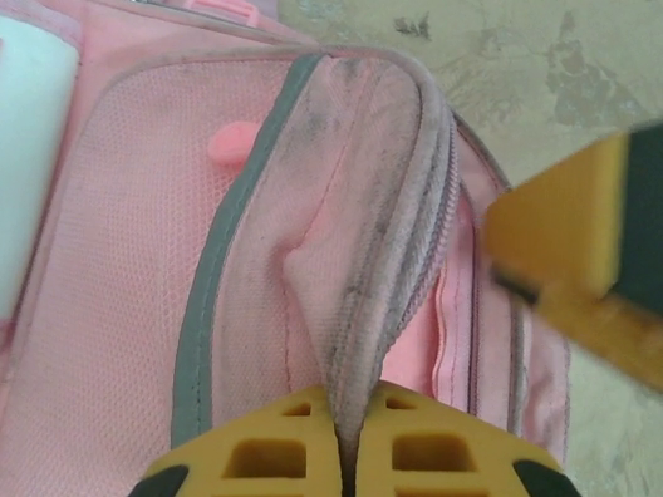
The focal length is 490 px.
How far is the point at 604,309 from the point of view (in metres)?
0.105

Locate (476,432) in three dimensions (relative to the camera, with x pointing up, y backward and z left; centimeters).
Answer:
(-2.7, -7.2, -2.1)

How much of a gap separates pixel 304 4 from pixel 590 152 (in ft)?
0.877

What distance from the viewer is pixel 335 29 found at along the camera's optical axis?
12.66 inches

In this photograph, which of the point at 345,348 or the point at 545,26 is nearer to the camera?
the point at 345,348

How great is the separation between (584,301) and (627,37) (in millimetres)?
445

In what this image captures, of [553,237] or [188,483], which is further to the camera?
[553,237]

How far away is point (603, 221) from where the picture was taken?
9.6cm

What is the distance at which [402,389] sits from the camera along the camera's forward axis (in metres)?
0.086

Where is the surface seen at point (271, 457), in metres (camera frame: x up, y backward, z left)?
(-0.031, -0.075, 0.009)

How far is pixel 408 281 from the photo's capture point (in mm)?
81

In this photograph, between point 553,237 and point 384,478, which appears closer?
point 384,478

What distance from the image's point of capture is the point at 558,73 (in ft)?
1.282

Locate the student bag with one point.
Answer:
[109, 305]

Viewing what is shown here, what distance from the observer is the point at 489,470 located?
62 mm

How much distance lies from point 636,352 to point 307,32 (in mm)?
265

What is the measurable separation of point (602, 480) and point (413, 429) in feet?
1.042

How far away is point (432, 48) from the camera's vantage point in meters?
0.348
